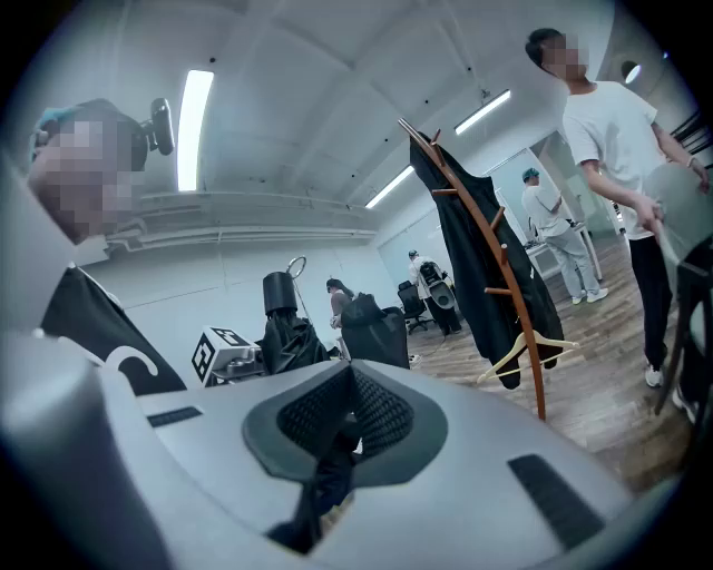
Q1. Depth estimate for the spot at (283, 238), please. Reply in plain English.
A1. The estimated depth of the spot at (283, 238) from the camera is 3.06 m.

Q2. how far the point @ (284, 330) from the coat rack @ (509, 277)
Reply in plain English.
A2. distance from the point @ (284, 330) to the coat rack @ (509, 277) is roughly 0.64 m

Q3. Depth of the point @ (284, 330) from the viewer? Reply in plain English.
A3. The estimated depth of the point @ (284, 330) from the camera is 0.18 m.

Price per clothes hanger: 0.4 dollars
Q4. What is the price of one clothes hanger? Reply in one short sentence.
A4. One clothes hanger costs 0.4 dollars.

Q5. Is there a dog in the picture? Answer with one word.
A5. No

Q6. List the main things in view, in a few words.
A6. People, coat rack, dark clothing, hangers, office chair, ceiling lights

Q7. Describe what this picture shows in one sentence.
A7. A wide-angle view of a white room with a wooden floor, where several people stand around a wooden coat rack holding dark clothing, with part of the gripper in the foreground.

Q8. I need to know which of the coat rack @ (509, 277) and the spot at (455, 229) is farther from the camera. Reply in plain English.
A8. As for the coat rack @ (509, 277) and the spot at (455, 229), the farther away is the spot at (455, 229).

